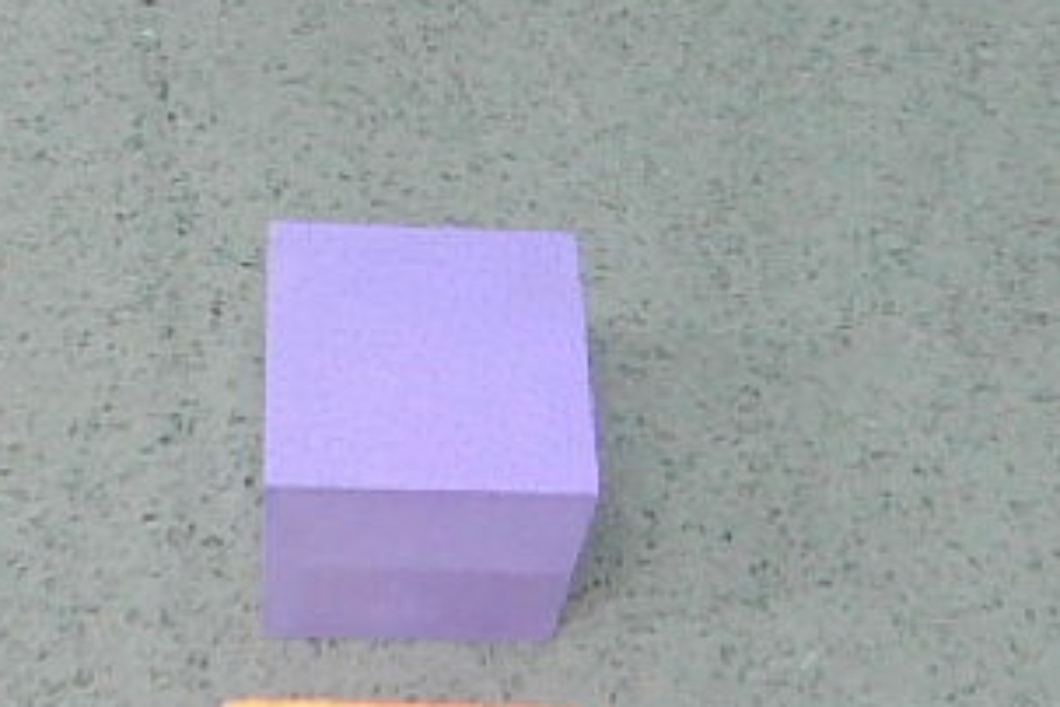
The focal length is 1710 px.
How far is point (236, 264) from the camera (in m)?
0.404
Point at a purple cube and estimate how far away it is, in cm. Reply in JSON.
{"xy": [435, 474], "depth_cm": 30.5}
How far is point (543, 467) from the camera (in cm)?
30.7
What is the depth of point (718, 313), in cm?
40.6
